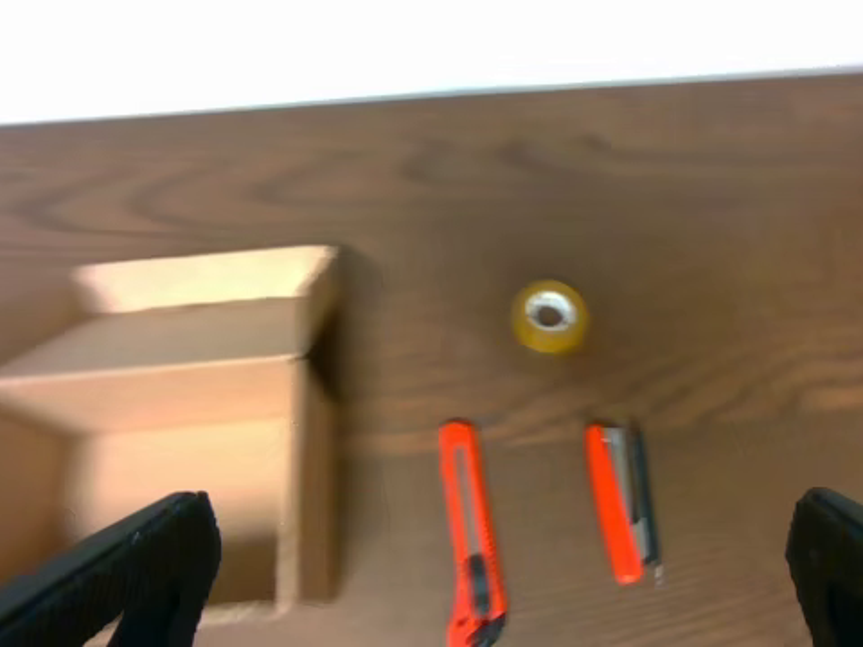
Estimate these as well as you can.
In the eye-in-hand camera, the up/down gap between the gripper's aim and the red utility knife located at <479, 608> is 25.0 centimeters down.
To grasp the yellow tape roll, the jaws have to slide right.
For the fingers to line up with the red utility knife located at <479, 608>, the hand should shift 0.9 centimeters left.
In the pointing direction, the distance still to close between the jaws and the box located at <162, 401> is 24.5 centimeters.
